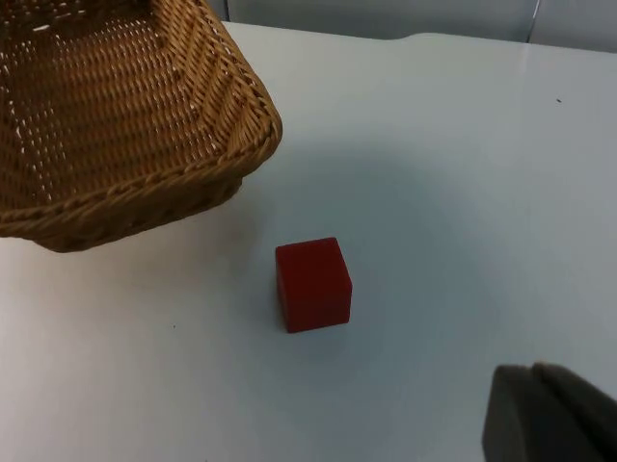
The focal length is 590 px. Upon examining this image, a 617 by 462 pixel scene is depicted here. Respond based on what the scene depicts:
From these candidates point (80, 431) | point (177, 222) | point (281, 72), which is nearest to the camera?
point (80, 431)

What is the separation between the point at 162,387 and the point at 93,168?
0.186 metres

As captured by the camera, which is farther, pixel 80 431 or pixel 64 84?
pixel 64 84

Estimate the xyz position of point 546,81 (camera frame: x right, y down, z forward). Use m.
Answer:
(0.274, -0.192, 0.681)

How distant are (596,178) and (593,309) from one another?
16.1cm

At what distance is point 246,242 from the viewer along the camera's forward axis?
0.525 m

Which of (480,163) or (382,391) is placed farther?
(480,163)

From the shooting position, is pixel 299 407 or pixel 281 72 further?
pixel 281 72

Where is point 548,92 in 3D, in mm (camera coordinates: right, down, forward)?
(270, -175, 666)

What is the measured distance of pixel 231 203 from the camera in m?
0.557

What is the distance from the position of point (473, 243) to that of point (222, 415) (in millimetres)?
262

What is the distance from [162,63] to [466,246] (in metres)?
0.318

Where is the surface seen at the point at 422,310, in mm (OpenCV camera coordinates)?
(93, 51, 475)

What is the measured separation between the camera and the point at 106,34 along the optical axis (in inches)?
21.51

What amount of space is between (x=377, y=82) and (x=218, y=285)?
334 millimetres

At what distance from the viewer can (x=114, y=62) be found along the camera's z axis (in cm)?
53.4

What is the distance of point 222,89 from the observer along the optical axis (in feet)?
1.529

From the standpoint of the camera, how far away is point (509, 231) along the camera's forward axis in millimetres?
530

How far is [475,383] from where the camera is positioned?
43.3cm

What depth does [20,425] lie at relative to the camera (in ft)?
1.360

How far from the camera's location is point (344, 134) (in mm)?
624

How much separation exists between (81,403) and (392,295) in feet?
0.824

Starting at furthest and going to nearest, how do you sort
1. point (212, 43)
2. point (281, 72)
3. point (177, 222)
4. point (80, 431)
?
point (281, 72) > point (177, 222) > point (212, 43) > point (80, 431)
